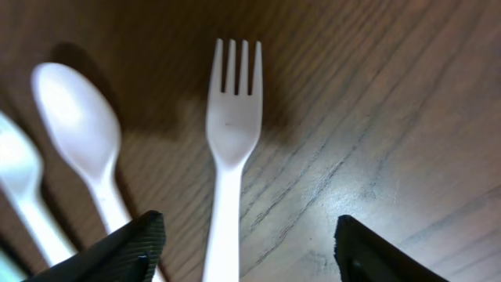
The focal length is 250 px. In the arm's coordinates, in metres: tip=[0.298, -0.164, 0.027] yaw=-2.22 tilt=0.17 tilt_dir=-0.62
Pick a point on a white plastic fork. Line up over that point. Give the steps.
White plastic fork: at (233, 110)
Going straight down, the gripper lands at: (248, 186)
Gap right in the picture ~ -0.008 m
Gap up in the picture ~ 0.040 m
Picture right, in the arm's axes = (cos(yaw), sin(yaw)) = (cos(-2.22), sin(-2.22)) = (-0.605, -0.797)
Picture up, in the arm's axes = (-sin(yaw), cos(yaw)) = (0.797, -0.605)
Move = gap right * picture right + gap up * picture up = -0.008 * (-0.605, -0.797) + 0.040 * (0.797, -0.605) = (0.037, -0.018) m
Target = tip + move = (0.298, -0.164) + (0.037, -0.018) = (0.335, -0.182) m
Length of the move = sqrt(0.037**2 + (-0.018)**2) = 0.041 m
Lined up before moving (within 0.02 m)? 0.041 >= 0.02, so no
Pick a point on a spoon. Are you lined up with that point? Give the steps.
Spoon: at (79, 118)
Going straight down, the gripper lands at: (248, 186)
Gap right in the picture ~ -0.081 m
Gap up in the picture ~ 0.036 m
Picture right, in the arm's axes = (cos(yaw), sin(yaw)) = (cos(-2.22), sin(-2.22)) = (-0.605, -0.797)
Picture up, in the arm's axes = (-sin(yaw), cos(yaw)) = (0.797, -0.605)
Move = gap right * picture right + gap up * picture up = -0.081 * (-0.605, -0.797) + 0.036 * (0.797, -0.605) = (0.078, 0.043) m
Target = tip + move = (0.298, -0.164) + (0.078, 0.043) = (0.376, -0.121) m
Length of the move = sqrt(0.078**2 + 0.043**2) = 0.089 m
Lined up (within 0.02 m)? 0.089 >= 0.02, so no
